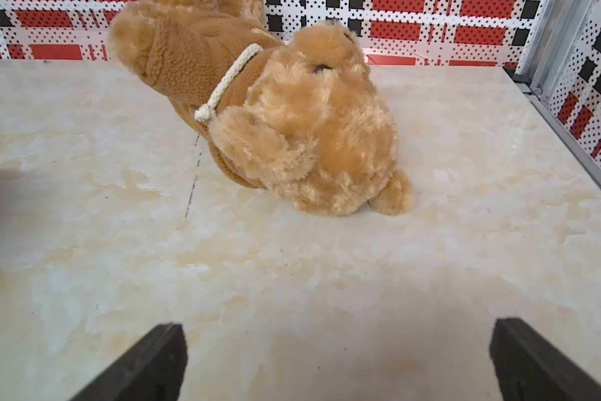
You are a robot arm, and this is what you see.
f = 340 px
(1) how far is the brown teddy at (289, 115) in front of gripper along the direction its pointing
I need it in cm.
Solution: approximately 11.8 cm
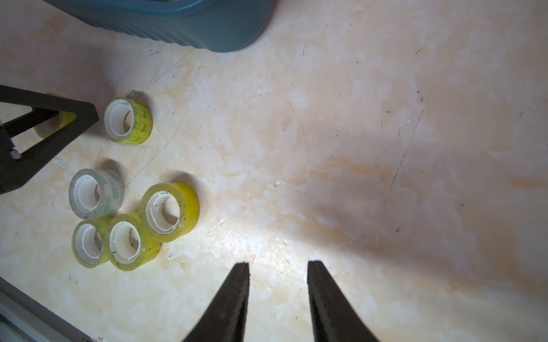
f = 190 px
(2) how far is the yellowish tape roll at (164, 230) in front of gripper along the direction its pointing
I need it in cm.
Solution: approximately 6.5 cm
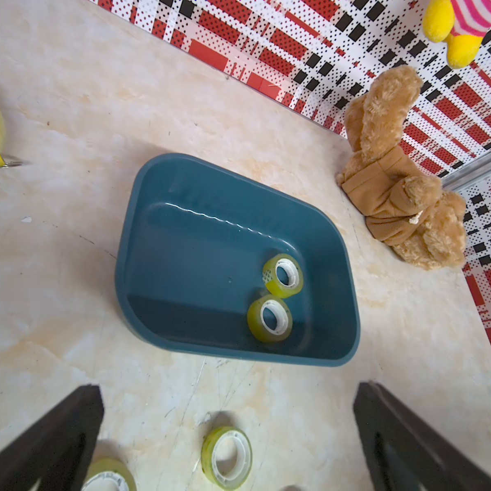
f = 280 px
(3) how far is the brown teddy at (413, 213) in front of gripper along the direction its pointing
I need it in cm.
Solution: approximately 32.8 cm
